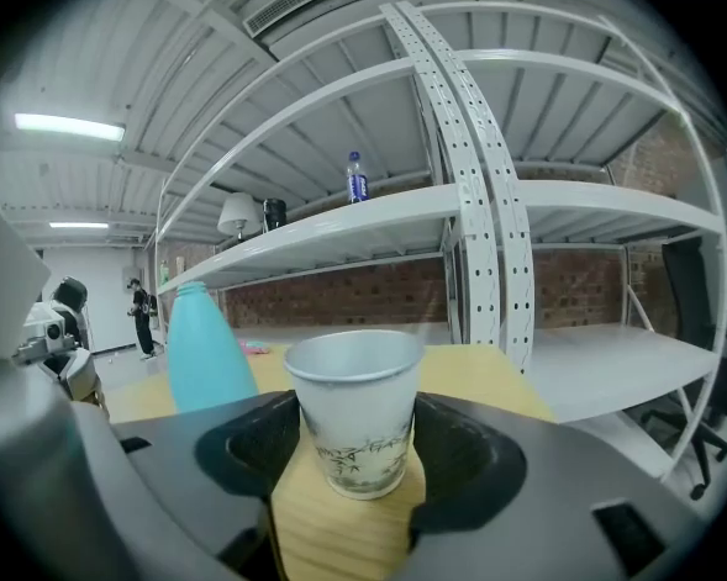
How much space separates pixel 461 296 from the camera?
2.649 feet

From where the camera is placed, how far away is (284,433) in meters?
0.070

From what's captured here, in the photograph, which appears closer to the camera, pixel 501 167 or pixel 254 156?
pixel 501 167

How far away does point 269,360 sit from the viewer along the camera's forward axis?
12.40 inches

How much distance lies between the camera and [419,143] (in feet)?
2.145

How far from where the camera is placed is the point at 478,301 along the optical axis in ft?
0.935

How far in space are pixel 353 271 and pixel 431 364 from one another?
34.11 inches

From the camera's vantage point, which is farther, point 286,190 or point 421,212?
point 286,190

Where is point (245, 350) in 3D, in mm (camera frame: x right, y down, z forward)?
(-265, 133, 362)

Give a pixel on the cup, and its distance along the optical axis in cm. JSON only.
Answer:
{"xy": [358, 405], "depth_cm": 5.9}

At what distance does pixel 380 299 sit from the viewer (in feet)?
3.361

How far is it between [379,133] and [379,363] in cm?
80.8

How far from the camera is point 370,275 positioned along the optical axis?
1.039 m

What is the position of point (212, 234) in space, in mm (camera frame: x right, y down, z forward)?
(-1210, -467, 1240)

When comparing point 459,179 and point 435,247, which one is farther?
point 435,247

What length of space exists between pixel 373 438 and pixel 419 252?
869 millimetres

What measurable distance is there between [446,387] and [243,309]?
1762 millimetres

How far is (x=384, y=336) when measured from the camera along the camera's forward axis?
0.108 m
